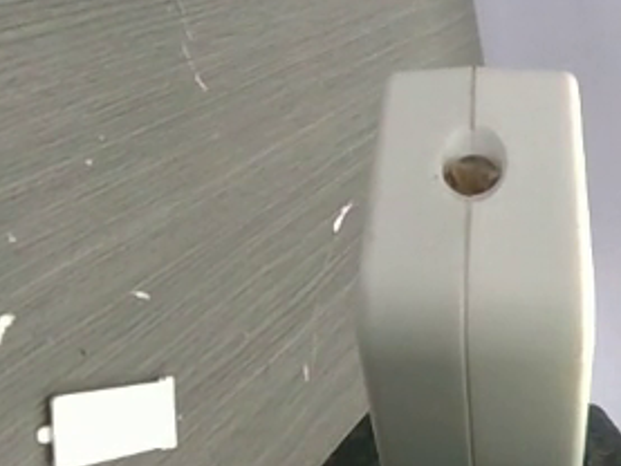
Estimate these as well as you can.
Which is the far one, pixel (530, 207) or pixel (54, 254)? Pixel (54, 254).
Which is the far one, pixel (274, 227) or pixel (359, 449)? Pixel (274, 227).
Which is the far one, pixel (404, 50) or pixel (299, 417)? Pixel (404, 50).
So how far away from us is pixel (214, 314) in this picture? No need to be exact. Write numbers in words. Four hundred seven millimetres.
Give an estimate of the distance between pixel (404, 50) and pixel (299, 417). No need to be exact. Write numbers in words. Two hundred fifty-seven millimetres.
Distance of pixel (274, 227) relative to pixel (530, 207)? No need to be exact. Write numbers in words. Three hundred seventy-five millimetres.
